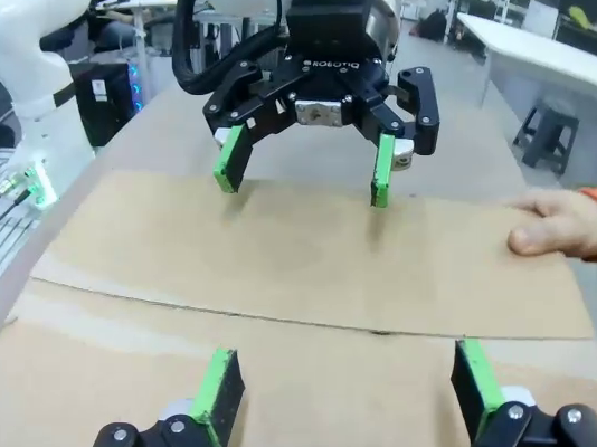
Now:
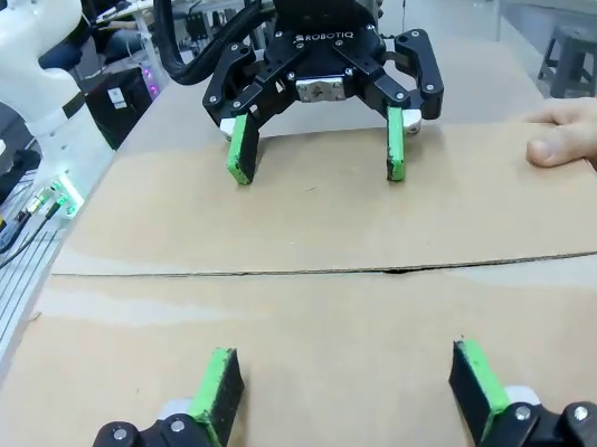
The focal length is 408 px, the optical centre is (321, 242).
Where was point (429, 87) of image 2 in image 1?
moved
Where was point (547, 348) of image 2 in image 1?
hidden
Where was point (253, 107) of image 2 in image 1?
moved
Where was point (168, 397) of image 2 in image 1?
hidden
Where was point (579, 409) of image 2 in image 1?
on the gripper
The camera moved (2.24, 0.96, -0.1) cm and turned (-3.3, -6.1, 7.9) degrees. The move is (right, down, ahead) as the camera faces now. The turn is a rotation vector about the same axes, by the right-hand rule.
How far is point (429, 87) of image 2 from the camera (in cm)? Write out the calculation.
In image 1: it moved, so can't triangulate
Depth by eye ≈ 21.3 cm
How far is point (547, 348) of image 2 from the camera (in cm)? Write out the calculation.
In image 1: hidden, so can't triangulate
Depth by eye ≈ 14.4 cm
